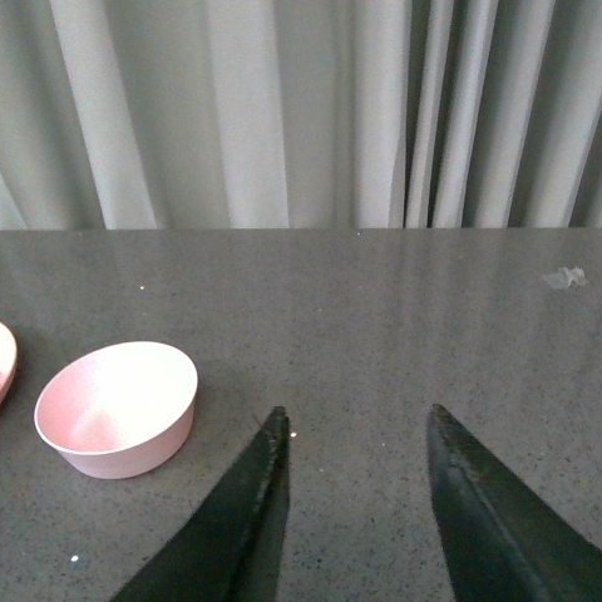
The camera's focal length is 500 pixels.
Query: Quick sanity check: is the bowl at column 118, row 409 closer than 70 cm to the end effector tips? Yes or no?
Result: yes
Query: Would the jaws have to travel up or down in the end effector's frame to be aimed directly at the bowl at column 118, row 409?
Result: down
